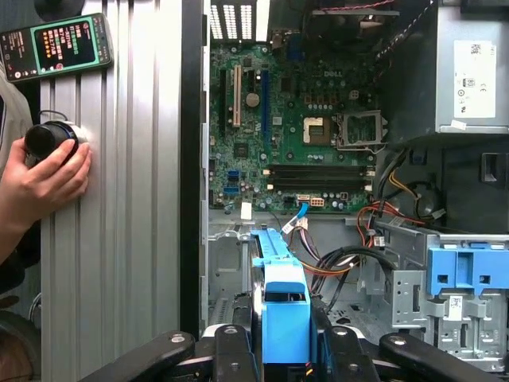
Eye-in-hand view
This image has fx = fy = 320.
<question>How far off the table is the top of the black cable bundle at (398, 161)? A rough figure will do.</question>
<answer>approx. 27 millimeters</answer>
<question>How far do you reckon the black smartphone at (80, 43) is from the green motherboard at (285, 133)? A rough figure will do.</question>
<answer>approx. 330 millimeters</answer>
